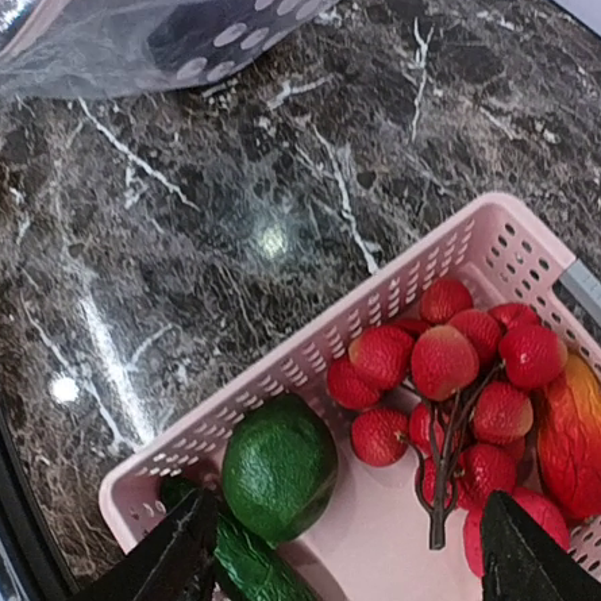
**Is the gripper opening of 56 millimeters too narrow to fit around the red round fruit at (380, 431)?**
No.

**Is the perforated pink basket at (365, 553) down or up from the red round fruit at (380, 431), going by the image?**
down

